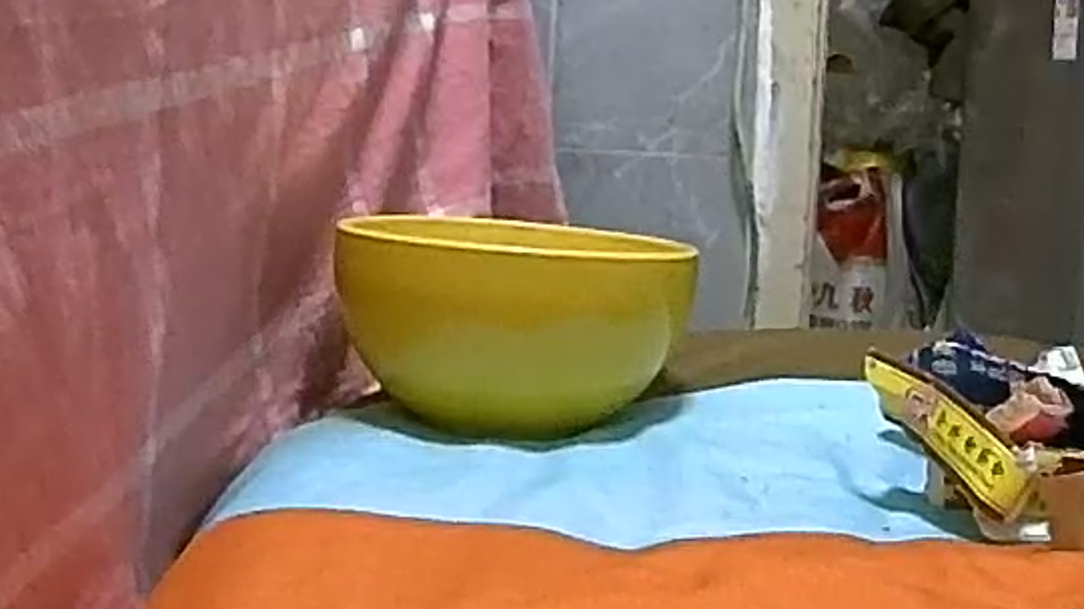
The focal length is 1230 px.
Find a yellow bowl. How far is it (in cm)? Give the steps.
Location: (481, 323)
Opposite edges: (348, 321), (678, 334)
Span in the image = √((678 − 348)² + (334 − 321)²) = 330 px
True span ≈ 11.8 cm
Distance from the camera = focal length × true span ÷ span in the image = 1230 × 11.8 ÷ 330 = 44.0 cm
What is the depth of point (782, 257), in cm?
93.6
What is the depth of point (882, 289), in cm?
183.1
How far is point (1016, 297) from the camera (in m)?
1.496
